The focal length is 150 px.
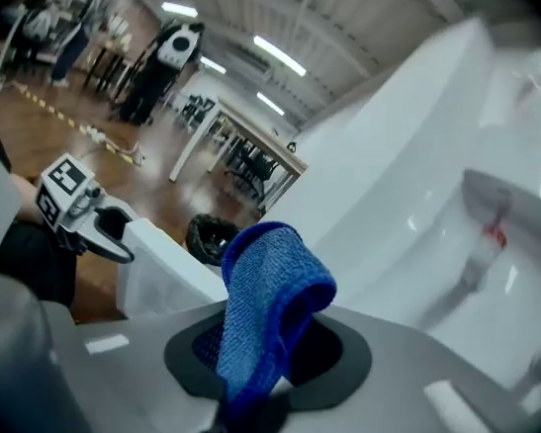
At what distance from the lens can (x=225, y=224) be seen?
23.46 inches

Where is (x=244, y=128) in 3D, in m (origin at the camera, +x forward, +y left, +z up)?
(1.008, 0.186, 0.641)

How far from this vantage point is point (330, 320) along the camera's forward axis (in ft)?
0.207

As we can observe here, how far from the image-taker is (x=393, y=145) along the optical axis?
30.2 cm

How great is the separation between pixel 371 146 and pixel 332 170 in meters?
0.154

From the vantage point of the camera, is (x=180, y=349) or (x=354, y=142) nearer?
(x=180, y=349)

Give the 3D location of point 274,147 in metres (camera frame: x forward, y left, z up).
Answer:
(1.060, -0.028, 0.504)

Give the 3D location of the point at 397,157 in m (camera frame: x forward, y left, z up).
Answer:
(0.274, -0.287, 0.138)

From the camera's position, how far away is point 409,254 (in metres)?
0.122

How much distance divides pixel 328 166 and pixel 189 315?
621 millimetres

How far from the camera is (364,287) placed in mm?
141

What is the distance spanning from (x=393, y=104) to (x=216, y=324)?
77.3 cm

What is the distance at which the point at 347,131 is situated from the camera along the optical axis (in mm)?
626

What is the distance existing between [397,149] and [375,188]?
121mm

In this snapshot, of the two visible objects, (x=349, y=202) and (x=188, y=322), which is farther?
(x=349, y=202)

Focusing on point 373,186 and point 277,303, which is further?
point 373,186

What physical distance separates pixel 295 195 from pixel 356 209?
38.1 cm

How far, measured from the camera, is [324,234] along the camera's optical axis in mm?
333

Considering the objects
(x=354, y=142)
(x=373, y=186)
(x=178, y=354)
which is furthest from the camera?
(x=354, y=142)

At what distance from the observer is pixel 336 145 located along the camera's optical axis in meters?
0.638

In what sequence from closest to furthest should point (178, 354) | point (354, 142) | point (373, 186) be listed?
point (178, 354), point (373, 186), point (354, 142)

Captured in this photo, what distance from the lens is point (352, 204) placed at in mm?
317

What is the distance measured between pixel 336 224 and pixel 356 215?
0.049m
